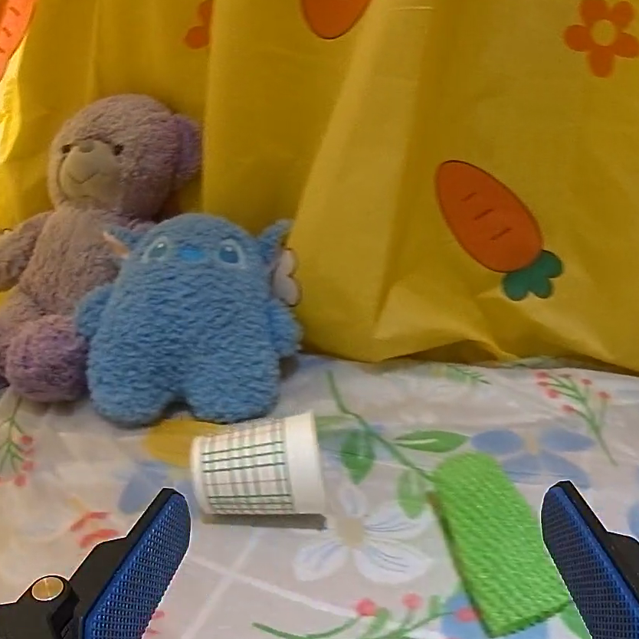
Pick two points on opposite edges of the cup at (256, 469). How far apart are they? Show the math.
Actual size ≈ 5.8 cm
Edges: (249, 423), (264, 517)
Apparent size = √((264 − 249)² + (517 − 423)²) = 95 px
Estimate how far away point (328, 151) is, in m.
0.339
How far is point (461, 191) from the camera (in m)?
0.414
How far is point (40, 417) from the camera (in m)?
0.337
